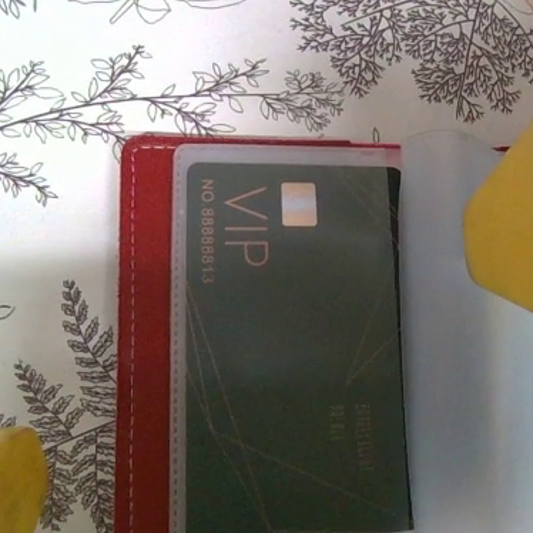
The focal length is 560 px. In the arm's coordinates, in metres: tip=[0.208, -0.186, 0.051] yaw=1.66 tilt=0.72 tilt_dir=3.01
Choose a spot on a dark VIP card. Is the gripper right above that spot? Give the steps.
Dark VIP card: pixel (295, 455)
Spot straight below the gripper: (290, 433)
Gap right in the picture ≈ 0.002 m
Gap up in the picture ≈ -0.005 m
Picture right, in the arm's axes = (cos(yaw), sin(yaw)) = (cos(1.66), sin(1.66)) = (-0.089, 0.996)
Picture up, in the arm's axes = (-sin(yaw), cos(yaw)) = (-0.996, -0.089)
Move = gap right × picture right + gap up × picture up = 0.002 × (-0.089, 0.996) + (-0.005) × (-0.996, -0.089) = (0.005, 0.002) m
Goal = tip + move = (0.208, -0.186) + (0.005, 0.002) = (0.213, -0.184) m
Distance to move = √(0.005² + 0.002²) = 0.005 m
Lined up (within 0.02 m)? 0.005 < 0.02, so yes
